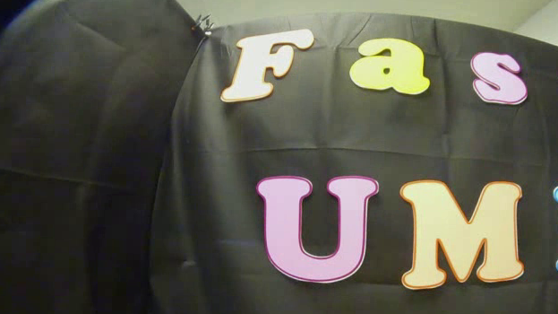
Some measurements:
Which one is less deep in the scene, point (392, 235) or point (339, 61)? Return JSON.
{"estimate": "point (392, 235)"}
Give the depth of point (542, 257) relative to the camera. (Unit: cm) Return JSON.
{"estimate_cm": 43.6}
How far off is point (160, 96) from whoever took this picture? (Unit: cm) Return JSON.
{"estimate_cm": 82.6}
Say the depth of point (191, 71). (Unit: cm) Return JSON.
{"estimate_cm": 94.5}
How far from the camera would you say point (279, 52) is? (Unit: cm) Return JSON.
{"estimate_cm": 85.3}
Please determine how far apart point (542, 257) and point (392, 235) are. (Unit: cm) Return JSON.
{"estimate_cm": 42.3}
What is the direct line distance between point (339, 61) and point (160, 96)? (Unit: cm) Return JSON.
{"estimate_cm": 54.3}
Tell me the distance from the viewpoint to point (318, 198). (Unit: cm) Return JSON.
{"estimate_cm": 67.4}
